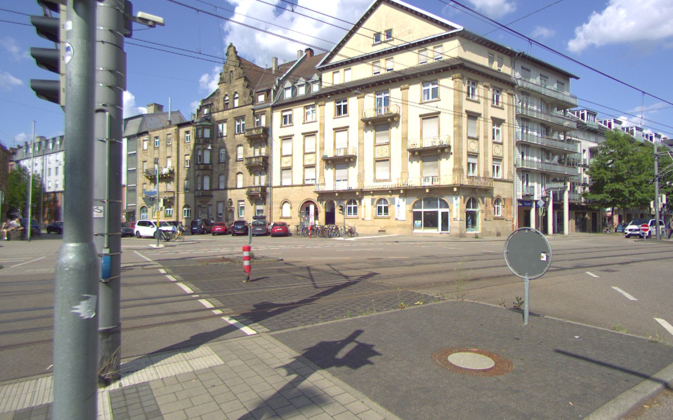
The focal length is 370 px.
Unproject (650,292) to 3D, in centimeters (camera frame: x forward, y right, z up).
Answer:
(772, 648, -163)

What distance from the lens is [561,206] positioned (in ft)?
153

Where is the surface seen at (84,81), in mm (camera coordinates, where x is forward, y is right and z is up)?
(1619, -1104, 543)

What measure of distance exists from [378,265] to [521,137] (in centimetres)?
3517

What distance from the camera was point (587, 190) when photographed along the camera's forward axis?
173 feet

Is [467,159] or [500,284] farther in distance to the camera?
[467,159]

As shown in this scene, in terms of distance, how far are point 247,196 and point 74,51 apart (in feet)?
155

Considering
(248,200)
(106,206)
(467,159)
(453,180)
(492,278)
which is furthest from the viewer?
(248,200)

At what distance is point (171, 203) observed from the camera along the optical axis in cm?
5663

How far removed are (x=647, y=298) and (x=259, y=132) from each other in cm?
4357

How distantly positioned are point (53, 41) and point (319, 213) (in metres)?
41.1

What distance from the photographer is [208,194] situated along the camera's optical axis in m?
52.5

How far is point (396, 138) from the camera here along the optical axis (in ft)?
124

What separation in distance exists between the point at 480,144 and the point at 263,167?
83.6 ft

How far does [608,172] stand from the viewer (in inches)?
2001

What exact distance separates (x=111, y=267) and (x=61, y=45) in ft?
7.52

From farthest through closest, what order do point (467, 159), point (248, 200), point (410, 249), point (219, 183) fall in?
point (219, 183)
point (248, 200)
point (467, 159)
point (410, 249)

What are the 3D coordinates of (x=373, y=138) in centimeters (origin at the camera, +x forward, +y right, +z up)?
(3920, 385, 727)

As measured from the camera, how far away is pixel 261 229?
39579 mm

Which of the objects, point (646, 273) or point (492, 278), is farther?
point (646, 273)

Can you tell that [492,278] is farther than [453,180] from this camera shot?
No

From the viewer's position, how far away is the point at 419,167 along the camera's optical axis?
120 ft

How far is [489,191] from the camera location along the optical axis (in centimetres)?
3724
